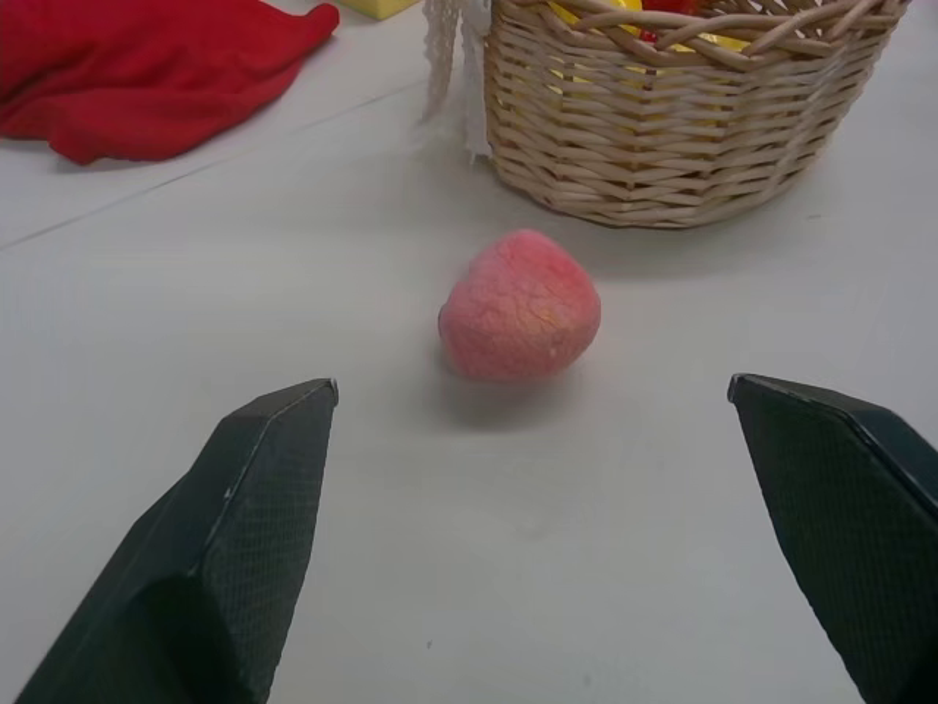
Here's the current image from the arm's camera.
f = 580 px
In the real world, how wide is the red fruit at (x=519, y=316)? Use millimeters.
The real-world width of the red fruit at (x=519, y=316) is close to 59 mm.
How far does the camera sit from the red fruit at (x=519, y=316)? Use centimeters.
The depth of the red fruit at (x=519, y=316) is 20.0 cm.
